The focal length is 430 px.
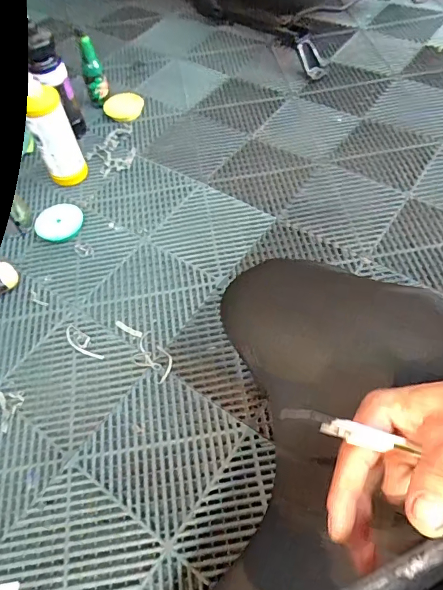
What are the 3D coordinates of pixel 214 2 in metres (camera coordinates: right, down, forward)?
(-0.021, -0.871, 1.281)

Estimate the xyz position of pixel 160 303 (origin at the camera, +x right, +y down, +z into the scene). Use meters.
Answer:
(-0.114, 0.016, 0.807)

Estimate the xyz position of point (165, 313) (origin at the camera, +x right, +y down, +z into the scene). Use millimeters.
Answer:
(-103, 34, 794)

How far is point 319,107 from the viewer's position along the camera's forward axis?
1.08m

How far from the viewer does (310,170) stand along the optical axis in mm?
958

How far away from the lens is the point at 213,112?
1.10m

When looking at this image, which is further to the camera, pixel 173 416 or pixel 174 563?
pixel 173 416

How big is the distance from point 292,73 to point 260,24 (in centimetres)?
17.2

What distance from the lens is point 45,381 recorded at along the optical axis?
732 millimetres

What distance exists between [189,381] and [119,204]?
0.45m

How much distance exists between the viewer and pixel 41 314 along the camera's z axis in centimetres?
80.6

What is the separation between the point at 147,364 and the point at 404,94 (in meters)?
0.90

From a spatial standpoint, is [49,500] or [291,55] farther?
[291,55]

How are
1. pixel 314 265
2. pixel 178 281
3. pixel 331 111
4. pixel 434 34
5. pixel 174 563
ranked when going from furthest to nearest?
pixel 434 34, pixel 331 111, pixel 178 281, pixel 174 563, pixel 314 265

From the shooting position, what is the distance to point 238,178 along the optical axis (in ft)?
3.18

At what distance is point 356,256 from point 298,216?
0.15 m

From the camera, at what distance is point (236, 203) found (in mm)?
927

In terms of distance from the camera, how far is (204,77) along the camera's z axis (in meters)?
1.18

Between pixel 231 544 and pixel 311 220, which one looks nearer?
pixel 231 544

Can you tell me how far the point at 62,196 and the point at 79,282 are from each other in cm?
25.0

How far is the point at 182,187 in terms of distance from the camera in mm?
962

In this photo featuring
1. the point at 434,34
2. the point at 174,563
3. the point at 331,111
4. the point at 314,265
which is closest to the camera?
the point at 314,265

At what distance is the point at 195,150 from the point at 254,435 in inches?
26.45
